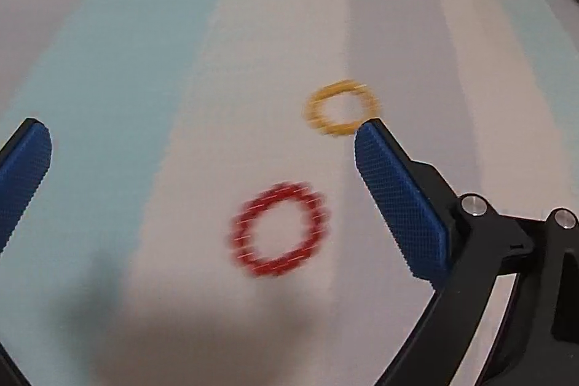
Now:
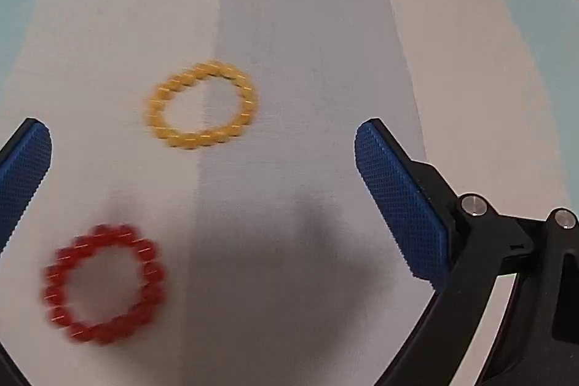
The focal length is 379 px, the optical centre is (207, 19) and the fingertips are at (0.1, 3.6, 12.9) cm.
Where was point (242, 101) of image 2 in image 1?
[366, 109]
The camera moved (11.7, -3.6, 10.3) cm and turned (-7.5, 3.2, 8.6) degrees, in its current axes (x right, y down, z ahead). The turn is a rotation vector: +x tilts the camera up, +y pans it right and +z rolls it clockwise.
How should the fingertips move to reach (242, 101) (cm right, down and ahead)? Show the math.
Match in image 1: (366, 109)
Lens distortion: too large to triangulate
Estimated depth ~ 23.6 cm
Right of the camera = (x - centre x) * depth / focal length = (242 - 207) * 23.6 / 379 = 2.2 cm
Down from the camera = (y - centre y) * depth / focal length = (101 - 19) * 23.6 / 379 = 5.1 cm
From the fingertips = (right, down, depth) - fingertips = (2.2, 5.1, 23.6) - (0.1, 3.6, 12.9) = (2.1, 1.5, 10.7) cm
If I closed now, would that point be between the fingertips? no
